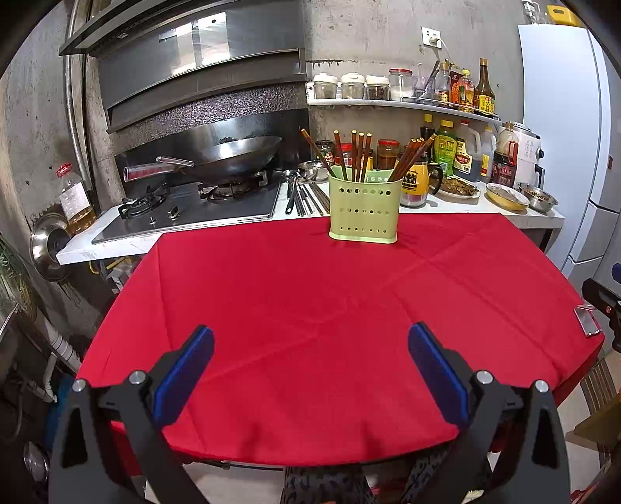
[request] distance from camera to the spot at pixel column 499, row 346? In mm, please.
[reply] About 247 mm.
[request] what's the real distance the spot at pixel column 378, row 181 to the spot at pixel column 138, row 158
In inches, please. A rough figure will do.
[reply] About 41 in.
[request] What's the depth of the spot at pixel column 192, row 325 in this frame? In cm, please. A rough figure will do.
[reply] About 33 cm.
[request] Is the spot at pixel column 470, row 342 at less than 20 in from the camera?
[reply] Yes.
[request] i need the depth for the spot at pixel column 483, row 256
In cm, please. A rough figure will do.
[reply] About 41 cm.
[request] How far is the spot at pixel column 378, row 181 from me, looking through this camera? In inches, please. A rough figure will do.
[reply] About 19 in.
